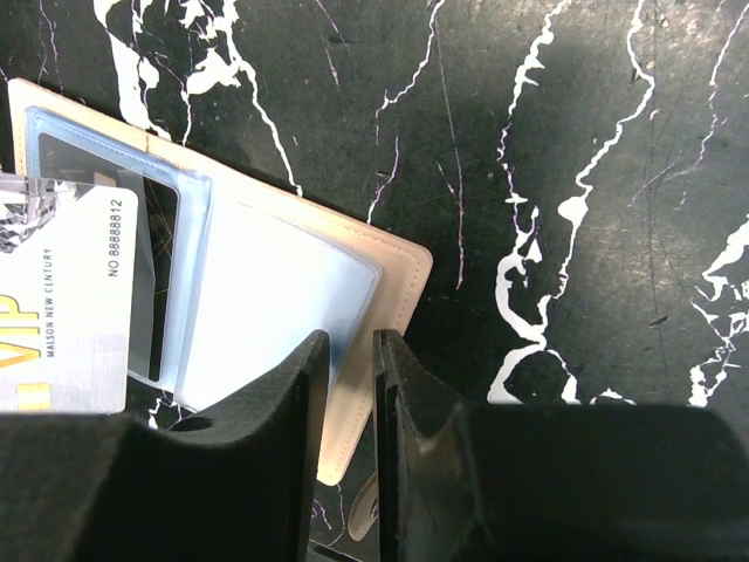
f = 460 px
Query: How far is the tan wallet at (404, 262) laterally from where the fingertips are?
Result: Right by 1.7 centimetres
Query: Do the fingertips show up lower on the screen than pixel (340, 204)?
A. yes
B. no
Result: A.
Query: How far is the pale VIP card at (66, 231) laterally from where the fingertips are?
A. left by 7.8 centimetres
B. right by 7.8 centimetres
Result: A.
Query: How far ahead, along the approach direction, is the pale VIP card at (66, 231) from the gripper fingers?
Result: 1.2 centimetres
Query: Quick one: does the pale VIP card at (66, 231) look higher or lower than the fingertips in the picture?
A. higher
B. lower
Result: A.
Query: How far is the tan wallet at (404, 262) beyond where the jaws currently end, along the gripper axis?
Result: 1.2 centimetres
